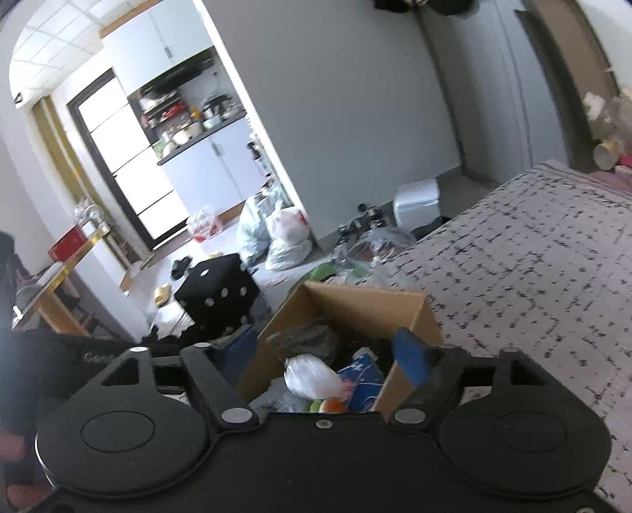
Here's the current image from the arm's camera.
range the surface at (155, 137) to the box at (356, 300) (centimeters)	277
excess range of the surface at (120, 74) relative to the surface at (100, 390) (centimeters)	160
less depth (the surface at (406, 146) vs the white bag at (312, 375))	white bag at (312, 375)
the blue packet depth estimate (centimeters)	26
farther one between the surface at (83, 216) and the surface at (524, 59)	surface at (83, 216)
